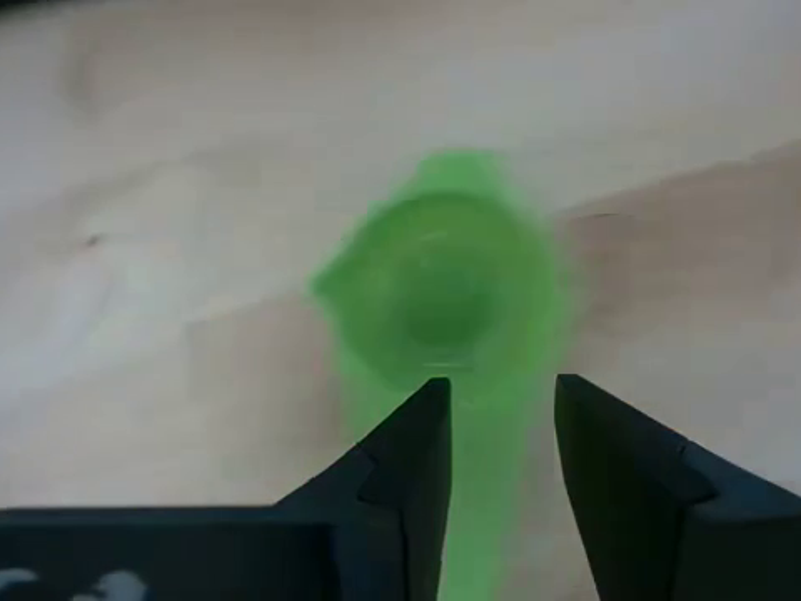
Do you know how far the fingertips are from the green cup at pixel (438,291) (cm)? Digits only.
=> 4.6
